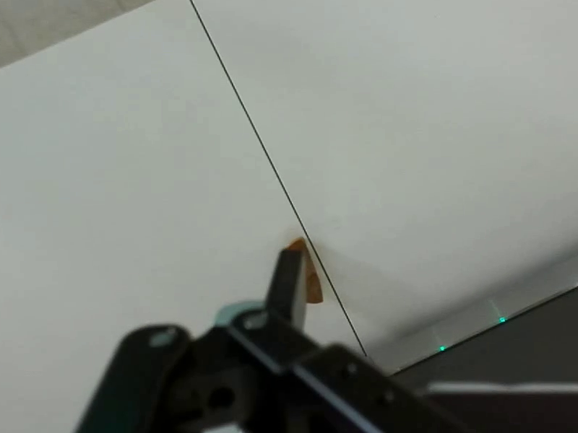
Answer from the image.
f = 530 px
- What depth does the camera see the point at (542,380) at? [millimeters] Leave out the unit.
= 423
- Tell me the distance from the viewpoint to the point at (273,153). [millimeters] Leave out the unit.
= 511
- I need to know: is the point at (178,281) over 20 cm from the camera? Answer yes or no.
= Yes
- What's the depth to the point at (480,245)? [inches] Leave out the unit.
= 21.6
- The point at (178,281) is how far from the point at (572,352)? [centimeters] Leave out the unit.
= 37.9
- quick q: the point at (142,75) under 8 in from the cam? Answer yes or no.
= No
